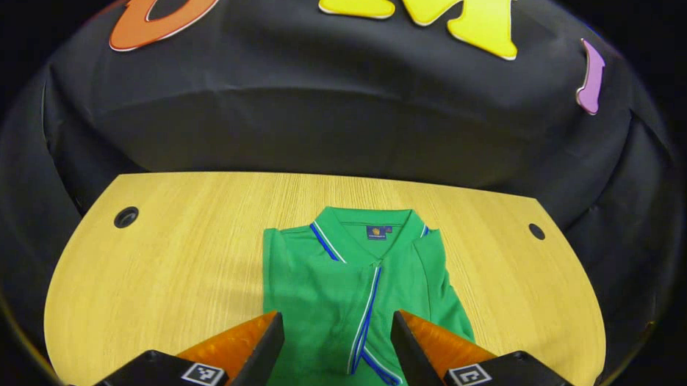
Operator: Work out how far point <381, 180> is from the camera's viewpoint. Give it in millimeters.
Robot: 433 millimeters
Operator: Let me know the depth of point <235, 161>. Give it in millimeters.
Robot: 402 millimeters
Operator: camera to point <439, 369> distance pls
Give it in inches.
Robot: 2.5 inches
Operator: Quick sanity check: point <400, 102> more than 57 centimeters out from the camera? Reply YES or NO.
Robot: NO
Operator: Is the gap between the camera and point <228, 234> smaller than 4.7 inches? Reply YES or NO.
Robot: NO
